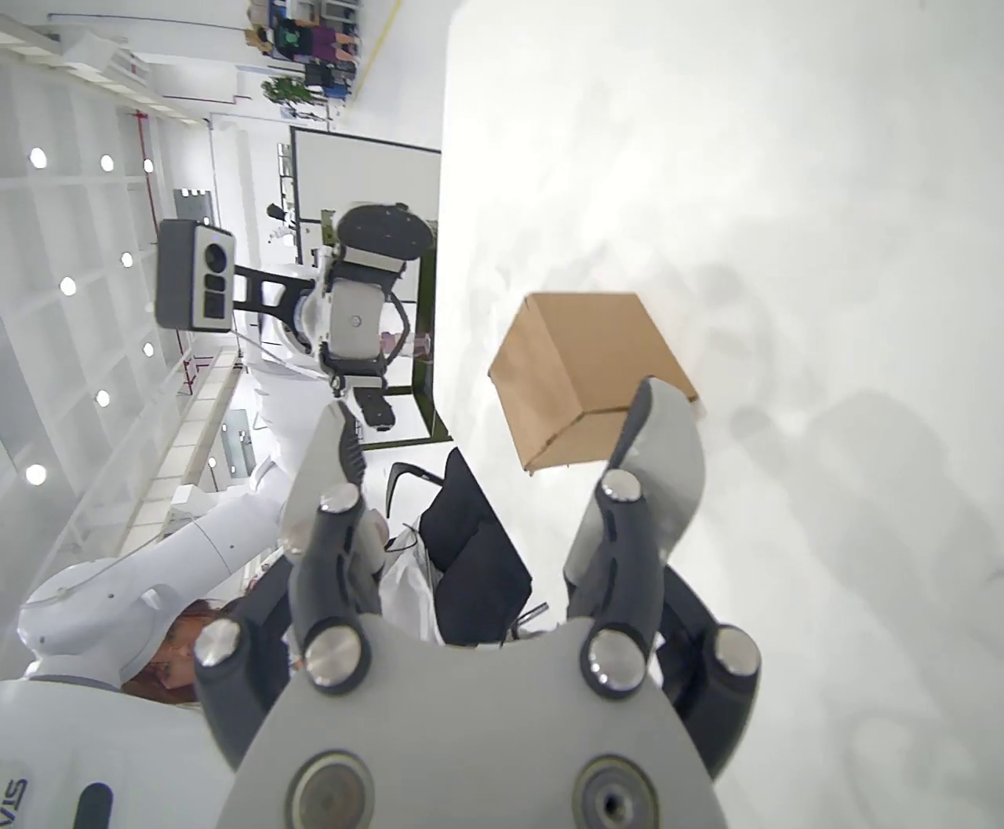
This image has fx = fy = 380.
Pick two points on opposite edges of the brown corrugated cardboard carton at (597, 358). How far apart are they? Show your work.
True size ≈ 11.1 cm
Edges: (505, 415), (653, 324)
Size in the image = √((653 − 505)² + (415 − 324)²) = 174 px
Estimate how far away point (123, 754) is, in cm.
25.5
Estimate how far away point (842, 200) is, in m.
0.137
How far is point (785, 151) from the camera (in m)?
0.153
